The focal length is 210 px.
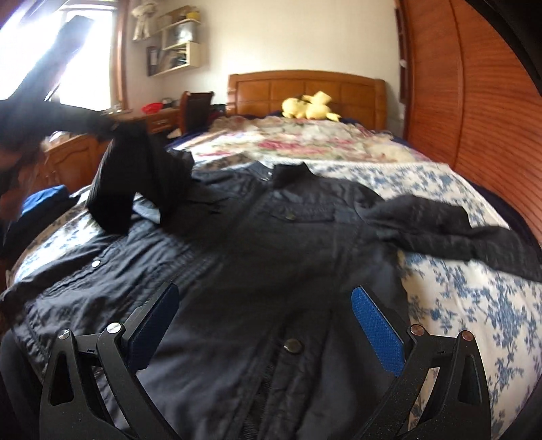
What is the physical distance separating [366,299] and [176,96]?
248.6cm

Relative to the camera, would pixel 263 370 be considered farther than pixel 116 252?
No

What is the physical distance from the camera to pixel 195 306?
0.624 feet

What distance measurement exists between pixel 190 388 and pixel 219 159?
64.0 centimetres

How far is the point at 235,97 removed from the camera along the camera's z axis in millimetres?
1660

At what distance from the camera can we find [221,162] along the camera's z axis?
0.650 meters

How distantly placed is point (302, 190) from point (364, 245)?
219mm

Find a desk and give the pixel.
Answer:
(68,156)

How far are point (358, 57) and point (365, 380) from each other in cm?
210.1

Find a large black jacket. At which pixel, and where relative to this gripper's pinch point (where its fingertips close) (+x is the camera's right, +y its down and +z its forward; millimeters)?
(271, 244), offset (7, -8, 166)

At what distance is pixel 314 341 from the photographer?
0.511 ft

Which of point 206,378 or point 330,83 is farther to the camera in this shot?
point 330,83

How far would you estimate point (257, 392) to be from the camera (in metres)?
0.116

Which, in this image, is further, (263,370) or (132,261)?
(132,261)

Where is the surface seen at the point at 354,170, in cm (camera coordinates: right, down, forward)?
(27.7, -16.8, 58.9)

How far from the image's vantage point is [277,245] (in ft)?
0.952

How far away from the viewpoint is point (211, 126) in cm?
143.8

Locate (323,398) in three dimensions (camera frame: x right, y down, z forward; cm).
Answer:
(4.2, 12.7, 10.7)

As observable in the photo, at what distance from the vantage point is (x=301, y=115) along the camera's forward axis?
1.425 m

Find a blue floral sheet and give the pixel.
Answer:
[474,305]
